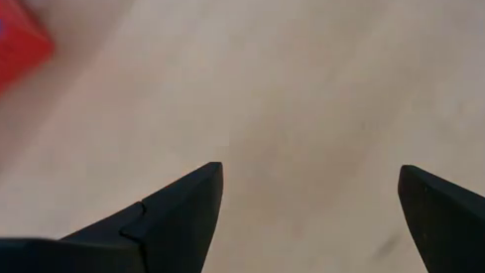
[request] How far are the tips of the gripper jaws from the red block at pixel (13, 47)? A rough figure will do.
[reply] Roughly 19 cm.
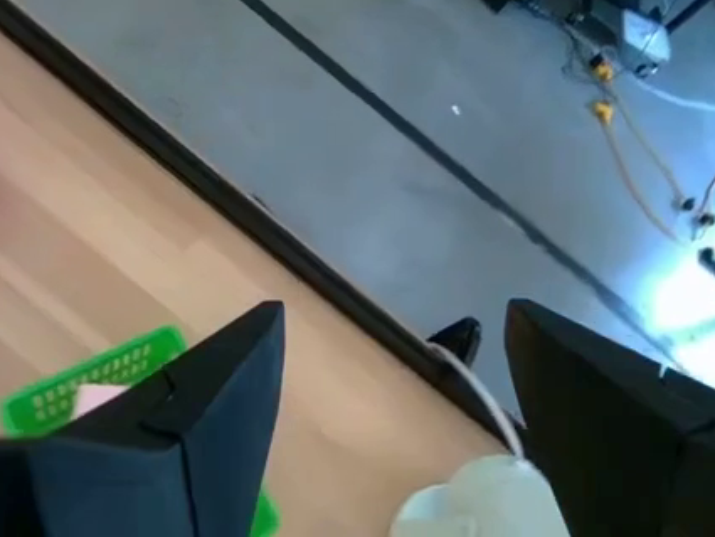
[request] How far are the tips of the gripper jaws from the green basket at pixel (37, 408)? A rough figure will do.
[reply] Roughly 32 cm.
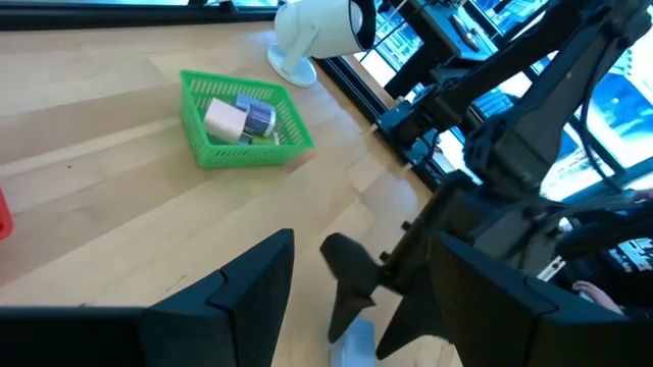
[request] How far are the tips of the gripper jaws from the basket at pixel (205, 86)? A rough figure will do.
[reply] Roughly 37 cm.
